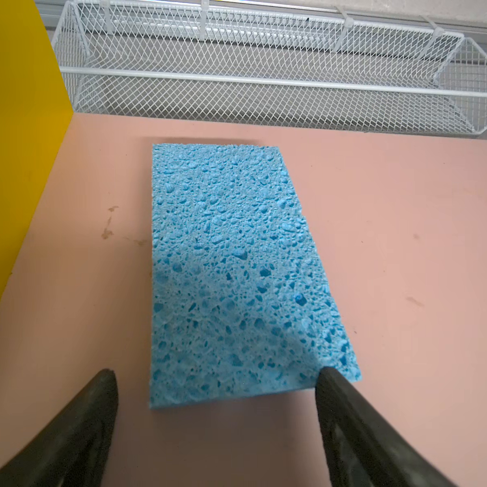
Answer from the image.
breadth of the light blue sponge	74 mm.
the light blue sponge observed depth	114 mm.
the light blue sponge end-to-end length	118 mm.
